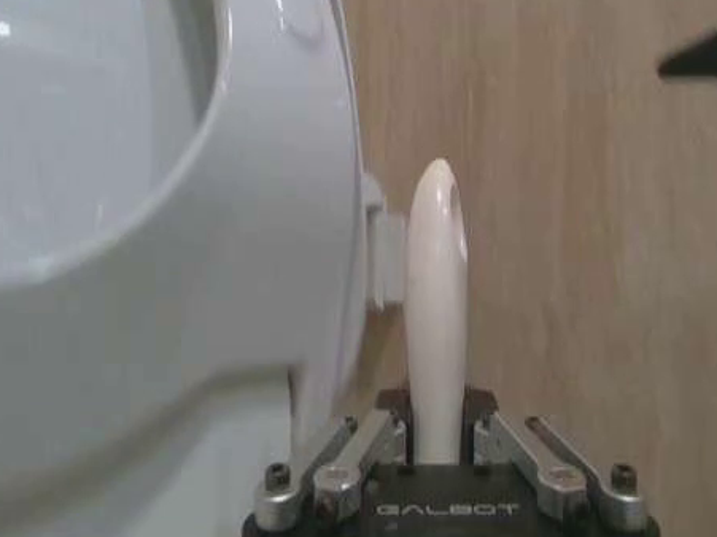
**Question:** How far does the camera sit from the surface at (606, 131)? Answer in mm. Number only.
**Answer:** 498

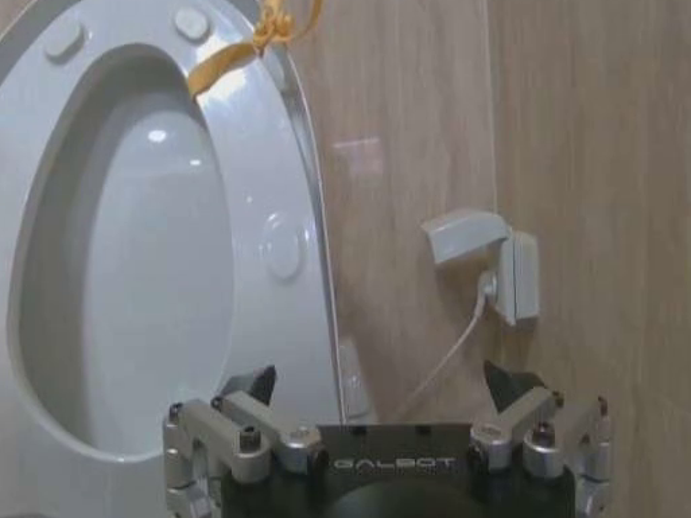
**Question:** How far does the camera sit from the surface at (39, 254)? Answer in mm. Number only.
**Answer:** 429

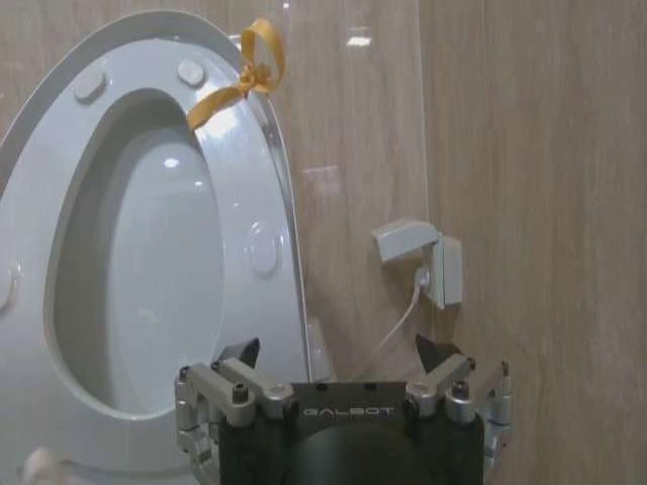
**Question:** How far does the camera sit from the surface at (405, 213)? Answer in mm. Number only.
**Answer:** 689

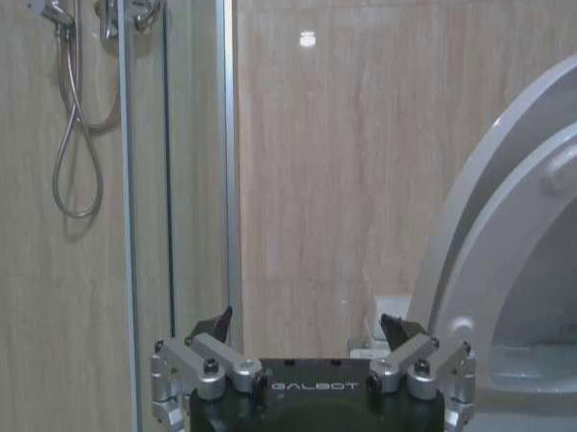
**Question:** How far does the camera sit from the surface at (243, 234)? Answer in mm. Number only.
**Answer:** 904

